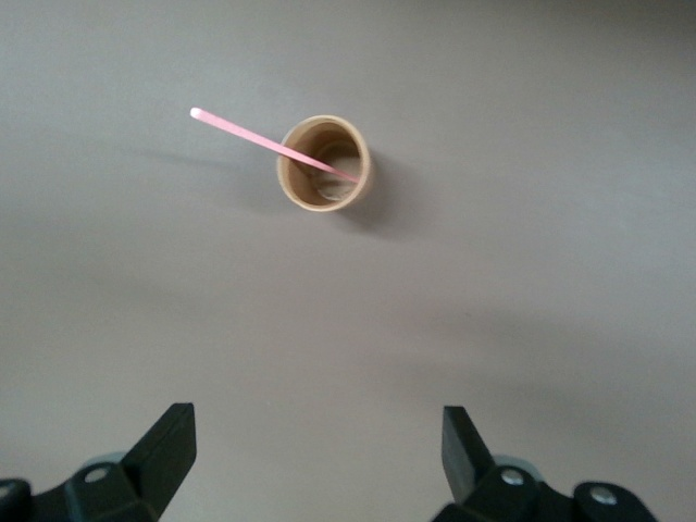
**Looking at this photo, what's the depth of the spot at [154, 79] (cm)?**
48.9 cm

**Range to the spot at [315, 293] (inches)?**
20.1 in

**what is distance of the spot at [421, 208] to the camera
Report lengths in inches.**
19.0 in

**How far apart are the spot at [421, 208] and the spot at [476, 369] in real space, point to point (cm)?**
20.5 cm

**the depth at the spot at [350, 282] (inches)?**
19.9 in

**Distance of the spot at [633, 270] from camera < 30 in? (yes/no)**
Yes

